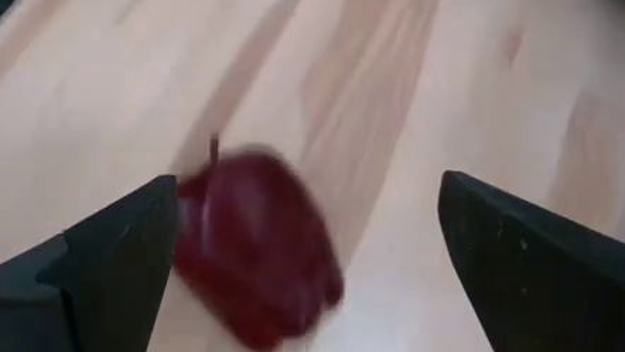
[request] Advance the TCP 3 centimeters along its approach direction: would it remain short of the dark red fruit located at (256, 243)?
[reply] yes
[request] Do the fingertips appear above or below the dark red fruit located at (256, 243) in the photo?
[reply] above
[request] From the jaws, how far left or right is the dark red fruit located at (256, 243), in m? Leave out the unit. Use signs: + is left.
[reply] 0.013
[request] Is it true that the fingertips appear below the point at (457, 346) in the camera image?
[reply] no
